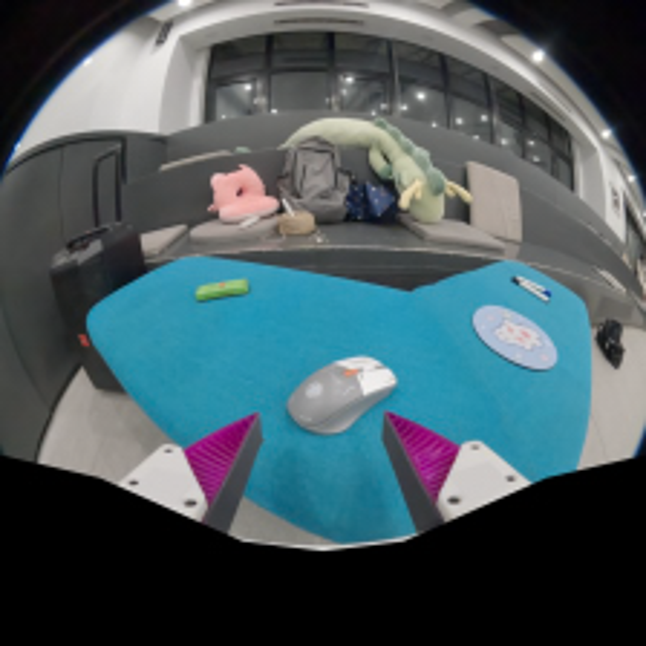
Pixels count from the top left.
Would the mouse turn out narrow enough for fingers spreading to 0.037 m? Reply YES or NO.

NO

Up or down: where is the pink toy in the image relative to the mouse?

up

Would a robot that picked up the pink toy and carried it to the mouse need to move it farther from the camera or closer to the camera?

closer

